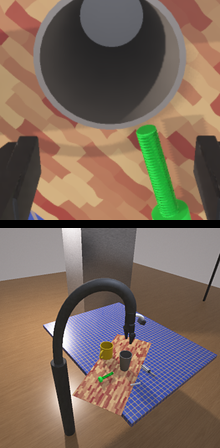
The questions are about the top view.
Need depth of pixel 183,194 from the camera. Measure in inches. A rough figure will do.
14 in
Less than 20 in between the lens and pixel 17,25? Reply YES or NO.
YES
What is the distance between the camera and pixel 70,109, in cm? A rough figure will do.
20 cm
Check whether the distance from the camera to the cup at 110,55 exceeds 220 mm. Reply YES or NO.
YES
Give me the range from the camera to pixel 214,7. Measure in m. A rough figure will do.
0.29 m
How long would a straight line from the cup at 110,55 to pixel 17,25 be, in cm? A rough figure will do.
7 cm
